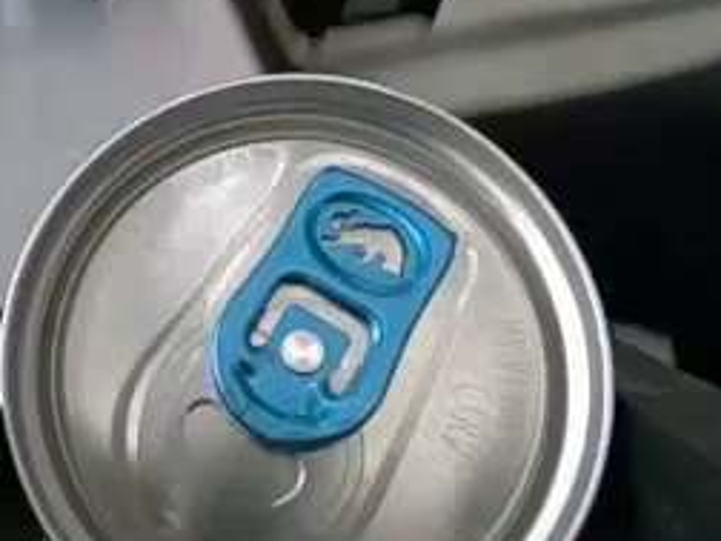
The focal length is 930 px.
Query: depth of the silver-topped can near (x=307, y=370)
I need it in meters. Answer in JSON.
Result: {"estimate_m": 0.082}
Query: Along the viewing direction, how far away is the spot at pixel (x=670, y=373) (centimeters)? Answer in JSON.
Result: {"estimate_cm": 9.1}
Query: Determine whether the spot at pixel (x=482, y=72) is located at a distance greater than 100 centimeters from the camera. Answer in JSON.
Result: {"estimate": true}
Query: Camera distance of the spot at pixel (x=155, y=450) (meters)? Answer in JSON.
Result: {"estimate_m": 0.082}
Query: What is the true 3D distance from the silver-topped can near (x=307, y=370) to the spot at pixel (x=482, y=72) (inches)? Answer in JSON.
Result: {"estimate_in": 60.9}
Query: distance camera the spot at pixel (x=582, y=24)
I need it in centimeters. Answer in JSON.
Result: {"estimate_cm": 169.0}
